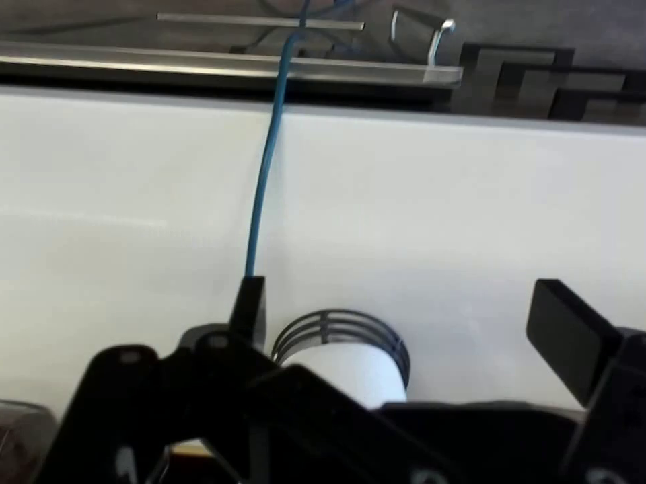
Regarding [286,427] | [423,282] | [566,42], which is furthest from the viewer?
[566,42]

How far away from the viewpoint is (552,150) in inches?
18.27

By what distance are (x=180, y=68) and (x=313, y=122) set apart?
0.148m

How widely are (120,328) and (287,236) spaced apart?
0.243m

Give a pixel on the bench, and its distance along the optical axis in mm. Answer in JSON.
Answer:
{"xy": [90, 255], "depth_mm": 539}

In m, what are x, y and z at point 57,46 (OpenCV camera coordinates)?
(-0.271, -0.200, 0.494)

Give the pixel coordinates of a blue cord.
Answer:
(267, 162)

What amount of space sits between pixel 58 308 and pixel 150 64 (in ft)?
1.004

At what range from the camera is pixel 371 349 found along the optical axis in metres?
0.522

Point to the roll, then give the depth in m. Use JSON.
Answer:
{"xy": [347, 373], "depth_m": 0.486}

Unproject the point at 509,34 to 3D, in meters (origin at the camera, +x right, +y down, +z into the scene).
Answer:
(0.442, -0.494, 1.197)

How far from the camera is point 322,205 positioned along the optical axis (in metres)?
0.499

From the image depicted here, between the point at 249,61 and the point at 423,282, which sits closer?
the point at 249,61

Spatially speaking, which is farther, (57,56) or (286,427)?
(57,56)

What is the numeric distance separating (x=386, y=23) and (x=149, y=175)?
884 millimetres

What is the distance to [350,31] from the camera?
1.146 meters

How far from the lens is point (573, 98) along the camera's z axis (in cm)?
55.0

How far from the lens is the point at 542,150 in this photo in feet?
1.524

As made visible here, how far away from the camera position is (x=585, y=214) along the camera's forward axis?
486 mm

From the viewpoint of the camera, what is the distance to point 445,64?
0.556 metres
